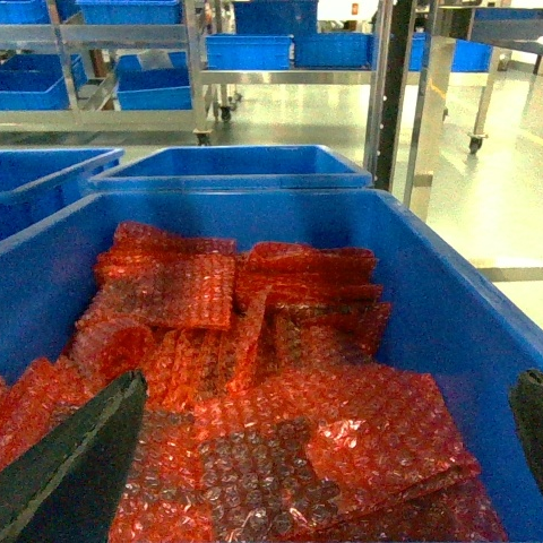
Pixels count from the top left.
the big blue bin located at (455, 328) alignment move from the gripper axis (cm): right 10, then down 10
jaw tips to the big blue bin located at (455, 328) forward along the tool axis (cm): 16
